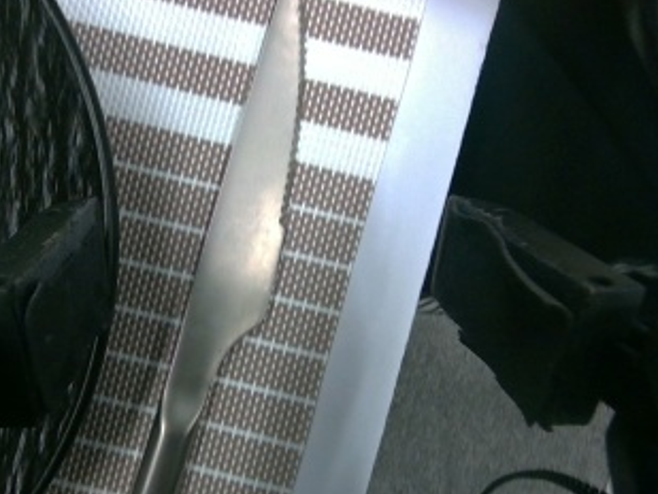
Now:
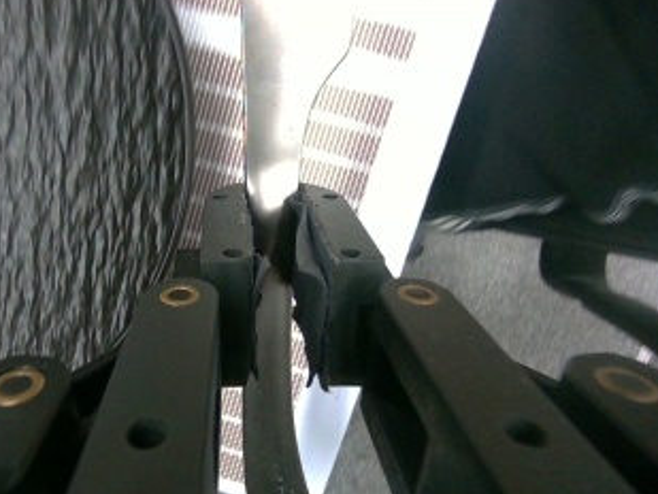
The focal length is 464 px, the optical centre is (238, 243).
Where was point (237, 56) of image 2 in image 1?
[178, 132]
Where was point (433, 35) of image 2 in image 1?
[414, 107]
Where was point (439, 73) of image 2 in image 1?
[425, 151]
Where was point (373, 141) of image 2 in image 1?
[355, 232]
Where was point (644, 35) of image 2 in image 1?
[619, 107]
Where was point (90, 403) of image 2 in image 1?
on the gripper
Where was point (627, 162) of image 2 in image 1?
[615, 237]
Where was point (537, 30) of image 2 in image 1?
[510, 102]
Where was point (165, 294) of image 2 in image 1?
on the gripper
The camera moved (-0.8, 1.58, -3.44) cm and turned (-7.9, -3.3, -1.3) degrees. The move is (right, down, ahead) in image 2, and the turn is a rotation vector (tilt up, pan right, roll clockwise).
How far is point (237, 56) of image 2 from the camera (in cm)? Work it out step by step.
In image 1: (178, 132)
Lens distortion: small
Corrected for the turn = (178, 132) rotated by (7.9, 3.3, 1.3) degrees = (206, 61)
Shift in x = 206 - 237 = -31 px
Pixels from centre = 206 - 238 = -32 px
Depth = (focal length · move right - pixels from centre · move ahead) / shift = (464 · (-0.8) - (-32) · (-3.44)) / (-31) = (-371.2 - 110.08) / (-31) = -481.28 / (-31) = 15.5 cm
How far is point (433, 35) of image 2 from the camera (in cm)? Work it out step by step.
In image 1: (414, 107)
Lens distortion: small
Corrected for the turn = (414, 107) rotated by (7.9, 3.3, 1.3) degrees = (460, 34)
Shift in x = 460 - 433 = 27 px
Pixels from centre = 460 - 238 = 222 px
Depth = (focal length · move right - pixels from centre · move ahead) / shift = (464 · (-0.8) - 222 · (-3.44)) / 27 = (-371.2 - (-763.68)) / 27 = 392.48 / 27 = 14.5 cm
